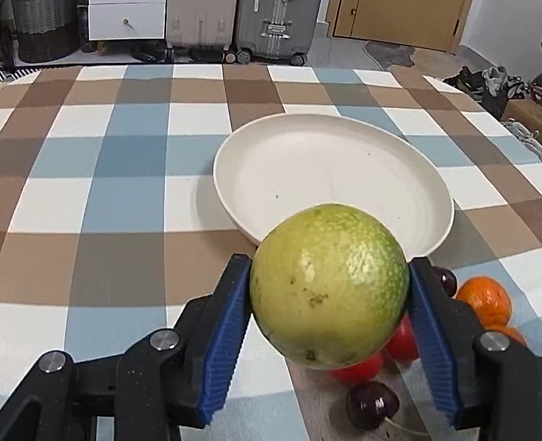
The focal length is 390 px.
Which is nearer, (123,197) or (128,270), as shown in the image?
(128,270)

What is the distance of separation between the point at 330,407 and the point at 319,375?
26mm

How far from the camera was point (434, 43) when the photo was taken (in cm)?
252.9

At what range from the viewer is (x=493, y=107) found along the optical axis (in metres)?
1.852

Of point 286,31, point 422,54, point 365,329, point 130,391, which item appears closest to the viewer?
point 130,391

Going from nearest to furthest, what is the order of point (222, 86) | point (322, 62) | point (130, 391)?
1. point (130, 391)
2. point (222, 86)
3. point (322, 62)

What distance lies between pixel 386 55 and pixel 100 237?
94.50 inches

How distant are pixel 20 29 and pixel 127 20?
2.190 ft

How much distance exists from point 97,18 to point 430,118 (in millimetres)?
1819

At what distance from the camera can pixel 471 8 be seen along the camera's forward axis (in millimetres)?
2372

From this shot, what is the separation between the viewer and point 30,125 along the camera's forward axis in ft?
1.405

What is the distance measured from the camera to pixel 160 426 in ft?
0.211

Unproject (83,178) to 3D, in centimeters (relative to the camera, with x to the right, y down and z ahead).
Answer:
(-19.9, -3.8, 37.8)

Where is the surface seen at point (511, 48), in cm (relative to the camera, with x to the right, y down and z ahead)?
(161.6, -113.9, 209.7)

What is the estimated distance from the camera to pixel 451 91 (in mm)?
664

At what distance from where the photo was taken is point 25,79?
510mm

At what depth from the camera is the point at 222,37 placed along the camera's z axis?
1.816 m

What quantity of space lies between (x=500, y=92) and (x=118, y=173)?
222.7cm

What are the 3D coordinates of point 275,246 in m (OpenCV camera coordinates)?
(0.001, 0.008, 0.118)

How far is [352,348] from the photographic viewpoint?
0.354 feet

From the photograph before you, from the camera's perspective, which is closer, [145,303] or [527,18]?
[145,303]

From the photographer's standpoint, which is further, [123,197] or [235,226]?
[123,197]

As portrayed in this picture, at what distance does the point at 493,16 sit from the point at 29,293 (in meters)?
3.046
